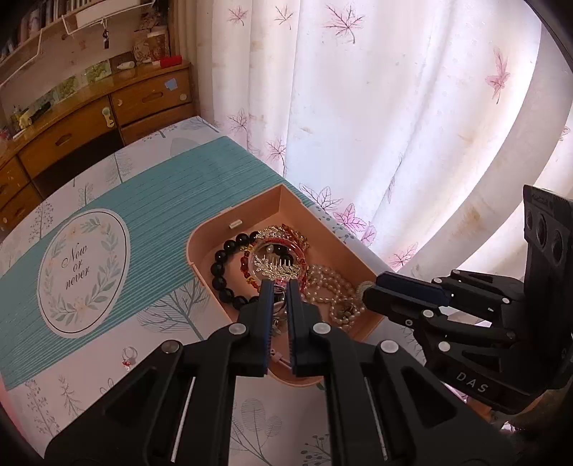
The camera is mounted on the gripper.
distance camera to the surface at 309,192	46.0cm
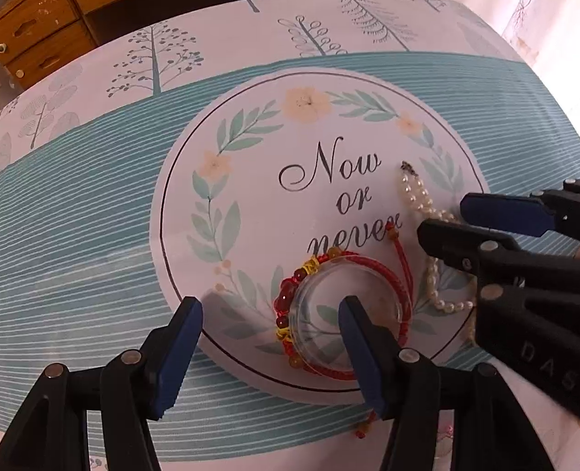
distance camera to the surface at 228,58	17.8cm
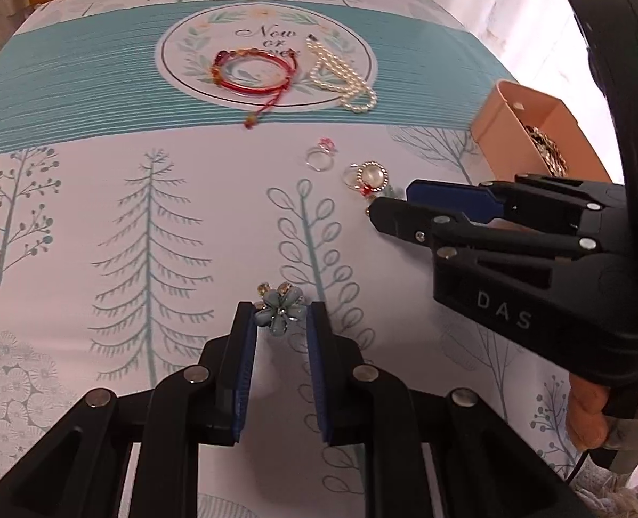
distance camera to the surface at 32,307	12.1cm
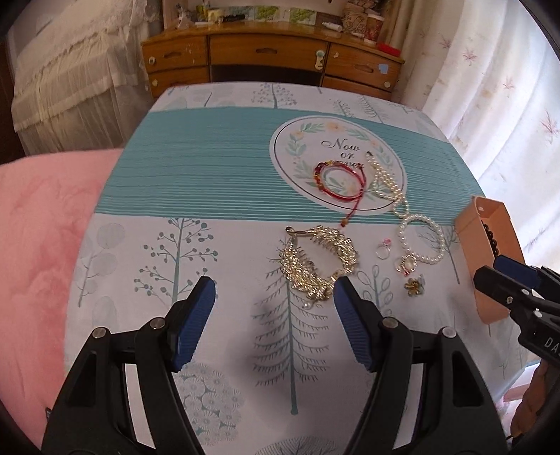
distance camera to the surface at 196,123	29.7cm
